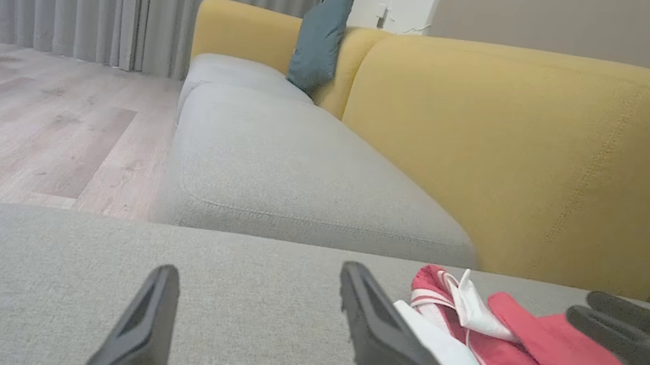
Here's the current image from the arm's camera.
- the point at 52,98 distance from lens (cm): 202.5
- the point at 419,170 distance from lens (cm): 110.4
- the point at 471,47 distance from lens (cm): 114.6
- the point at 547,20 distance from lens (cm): 130.0
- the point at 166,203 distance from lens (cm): 65.2
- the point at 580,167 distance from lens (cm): 71.0
